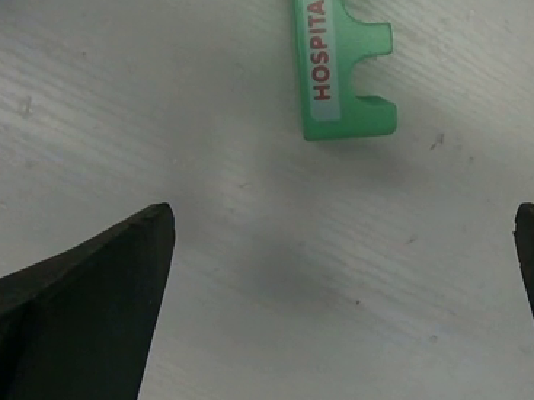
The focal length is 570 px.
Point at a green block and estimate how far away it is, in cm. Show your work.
Pixel: (331, 40)
Opposite edges: (295, 44), (391, 37)
Span in pixels = √((391 − 295)² + (44 − 37)²) = 96 px
Actual span ≈ 2.9 cm
Distance from the camera = focal length × actual span / span in pixels = 570 × 2.9 / 96 = 17.2 cm
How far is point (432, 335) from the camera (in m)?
0.217
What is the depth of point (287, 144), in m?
0.200
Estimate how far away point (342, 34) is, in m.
0.171
